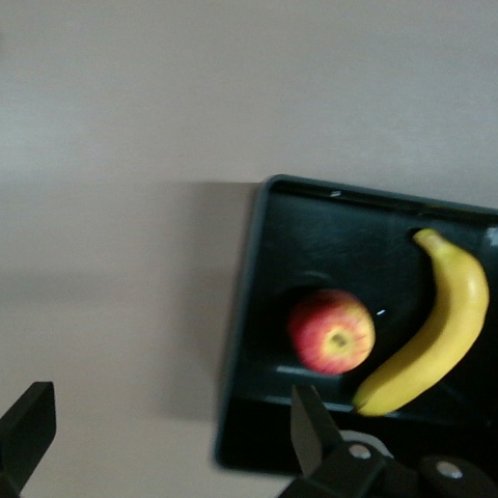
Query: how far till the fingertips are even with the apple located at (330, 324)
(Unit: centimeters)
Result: 17.3
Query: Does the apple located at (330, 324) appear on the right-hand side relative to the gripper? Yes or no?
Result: Yes.
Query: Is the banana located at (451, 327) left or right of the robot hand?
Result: right
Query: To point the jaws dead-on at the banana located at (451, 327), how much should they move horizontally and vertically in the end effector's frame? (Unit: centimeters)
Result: 24.4 right, 2.4 down
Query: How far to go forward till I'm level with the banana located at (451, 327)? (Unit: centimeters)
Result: 20.2
